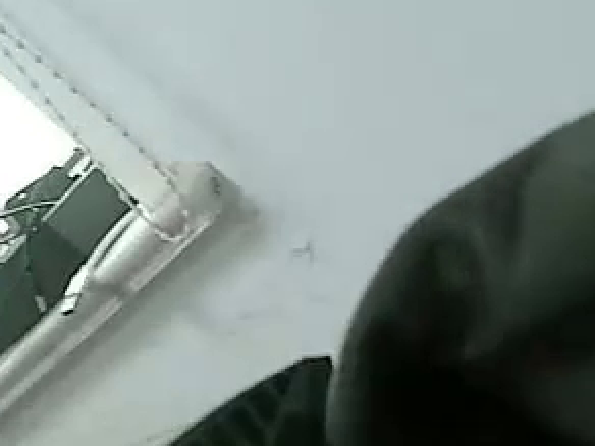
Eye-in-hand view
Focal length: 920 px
nearer item, point (145, 349) vs point (210, 184): point (210, 184)
point (290, 178) distance from viewpoint (centimeters): 55.0
point (272, 186) distance from lens (centimeters): 55.5
viewer distance to point (25, 135) (centimeters): 69.0
distance camera to point (296, 412) (centimeters): 12.1
point (227, 88) depth (from camera) (centimeters): 52.6
